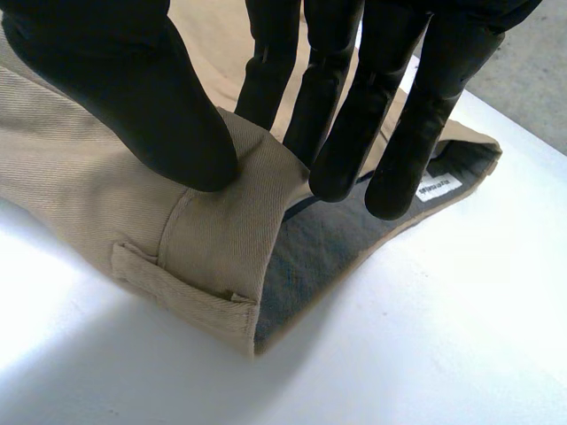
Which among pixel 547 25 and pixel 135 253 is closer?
pixel 135 253

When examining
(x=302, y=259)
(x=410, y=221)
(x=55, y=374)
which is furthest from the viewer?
(x=410, y=221)

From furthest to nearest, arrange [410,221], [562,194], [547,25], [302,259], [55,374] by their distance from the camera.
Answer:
[547,25], [562,194], [410,221], [302,259], [55,374]

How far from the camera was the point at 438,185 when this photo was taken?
28.7 centimetres

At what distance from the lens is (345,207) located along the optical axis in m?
0.209

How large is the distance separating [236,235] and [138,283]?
0.140ft

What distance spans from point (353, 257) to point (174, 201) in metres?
0.103

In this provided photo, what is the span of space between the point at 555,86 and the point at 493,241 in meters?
0.464

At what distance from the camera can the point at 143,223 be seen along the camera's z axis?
0.123 m

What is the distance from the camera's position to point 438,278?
210 millimetres

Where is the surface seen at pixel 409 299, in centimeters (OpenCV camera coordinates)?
(7.0, 4.9, 18.8)

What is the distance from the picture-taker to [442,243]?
0.239m

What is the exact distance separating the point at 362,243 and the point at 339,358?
6.9cm

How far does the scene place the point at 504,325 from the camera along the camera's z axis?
20.6 cm

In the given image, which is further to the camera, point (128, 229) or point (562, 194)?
point (562, 194)

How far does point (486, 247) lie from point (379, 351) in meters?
0.155

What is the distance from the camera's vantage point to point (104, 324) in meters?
0.119

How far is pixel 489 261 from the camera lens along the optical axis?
0.248 meters

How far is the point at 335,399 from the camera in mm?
133

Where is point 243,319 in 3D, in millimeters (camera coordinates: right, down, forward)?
(-12, 36, 115)

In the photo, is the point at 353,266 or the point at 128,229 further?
the point at 353,266

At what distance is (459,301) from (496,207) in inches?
6.04

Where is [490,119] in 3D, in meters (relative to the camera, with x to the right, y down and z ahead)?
(0.330, -0.142, 0.543)
